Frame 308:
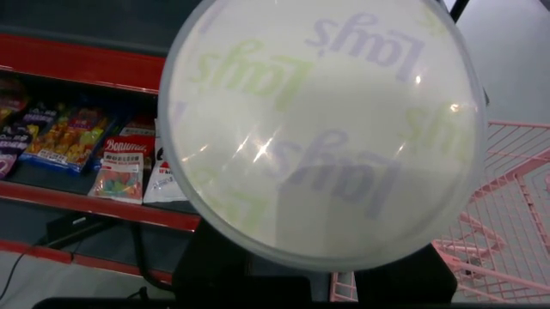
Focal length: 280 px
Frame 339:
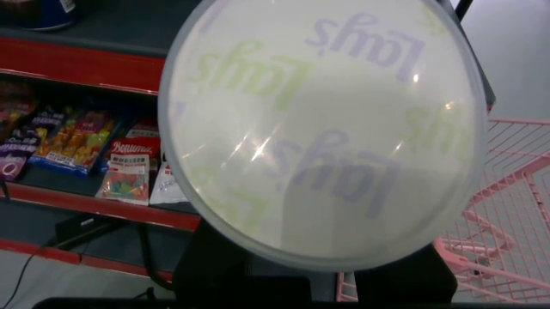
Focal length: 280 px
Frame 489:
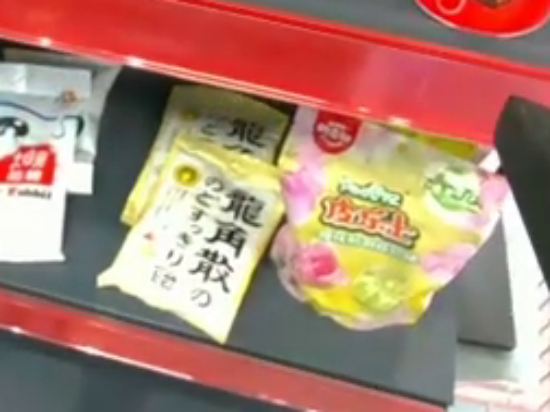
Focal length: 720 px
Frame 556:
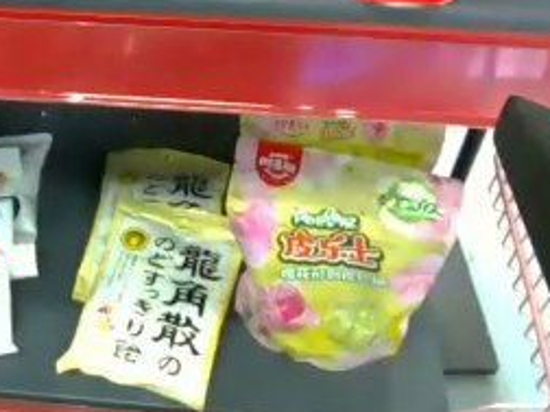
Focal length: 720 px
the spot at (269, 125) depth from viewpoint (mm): 572
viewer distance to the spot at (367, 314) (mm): 611
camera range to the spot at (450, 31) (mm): 300
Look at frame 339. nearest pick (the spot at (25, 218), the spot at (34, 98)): spot at (34, 98)
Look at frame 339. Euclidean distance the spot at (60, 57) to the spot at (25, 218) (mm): 1028
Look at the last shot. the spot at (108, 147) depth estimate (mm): 771
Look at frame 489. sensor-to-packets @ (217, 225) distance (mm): 702
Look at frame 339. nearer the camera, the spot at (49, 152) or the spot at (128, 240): spot at (49, 152)
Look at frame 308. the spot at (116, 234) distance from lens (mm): 1001
